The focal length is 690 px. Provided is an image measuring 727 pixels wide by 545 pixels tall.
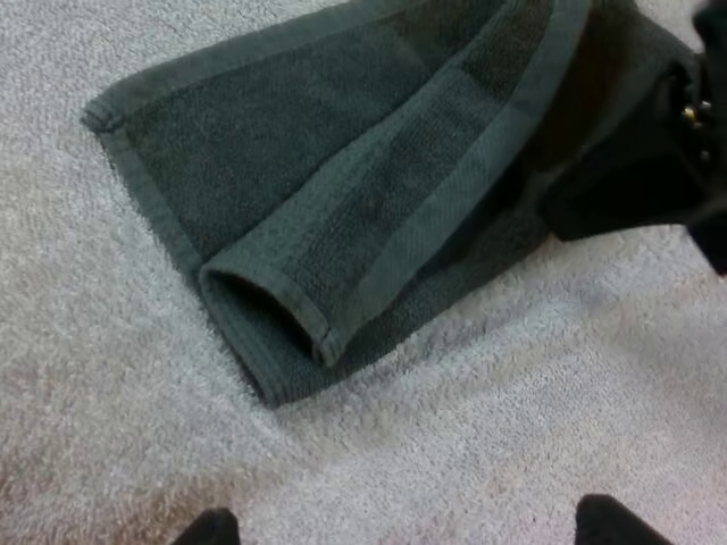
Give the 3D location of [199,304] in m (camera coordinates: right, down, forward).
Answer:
(-0.063, 0.007, 0.242)

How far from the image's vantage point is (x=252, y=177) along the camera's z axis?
25.9 cm

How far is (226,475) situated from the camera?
234 mm

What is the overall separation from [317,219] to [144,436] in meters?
0.094

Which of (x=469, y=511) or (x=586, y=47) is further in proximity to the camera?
(x=586, y=47)

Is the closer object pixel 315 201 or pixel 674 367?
pixel 315 201

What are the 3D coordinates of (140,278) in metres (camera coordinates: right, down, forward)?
(-0.081, -0.002, 0.236)

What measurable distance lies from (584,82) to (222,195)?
0.651 ft

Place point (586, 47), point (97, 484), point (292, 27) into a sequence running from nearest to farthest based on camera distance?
1. point (97, 484)
2. point (292, 27)
3. point (586, 47)

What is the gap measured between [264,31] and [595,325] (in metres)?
0.187

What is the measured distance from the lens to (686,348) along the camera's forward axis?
32.6cm

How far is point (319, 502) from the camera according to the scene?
245 millimetres

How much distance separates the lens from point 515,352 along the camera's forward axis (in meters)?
0.289

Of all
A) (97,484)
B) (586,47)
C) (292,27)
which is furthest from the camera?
(586,47)

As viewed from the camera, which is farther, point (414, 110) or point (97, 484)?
point (414, 110)

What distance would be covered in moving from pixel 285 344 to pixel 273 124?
3.38 inches

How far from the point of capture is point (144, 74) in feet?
0.821

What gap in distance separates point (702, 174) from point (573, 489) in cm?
13.8

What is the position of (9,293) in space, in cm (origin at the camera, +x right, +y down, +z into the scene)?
(-11.6, 0.3, 22.0)

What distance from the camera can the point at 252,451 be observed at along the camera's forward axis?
0.239 meters

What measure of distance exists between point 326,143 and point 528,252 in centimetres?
9.9

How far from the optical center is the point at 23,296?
0.221m

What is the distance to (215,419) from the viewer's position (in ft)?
0.776
